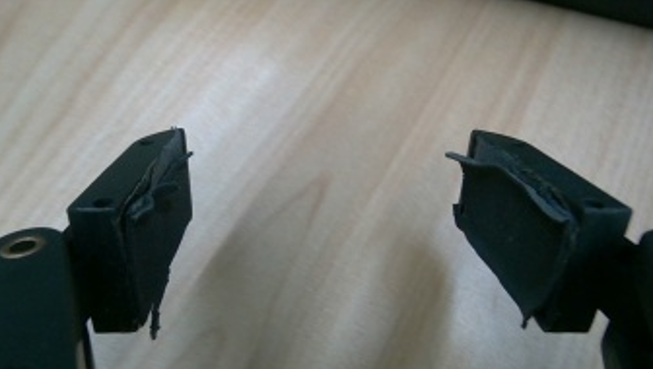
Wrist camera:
the point at [107, 202] z-depth: 7 centimetres.
distance the point at [107, 202] to the point at [274, 32]: 10 centimetres.
direct distance the point at [181, 67]–the point at [0, 100]: 6 centimetres.
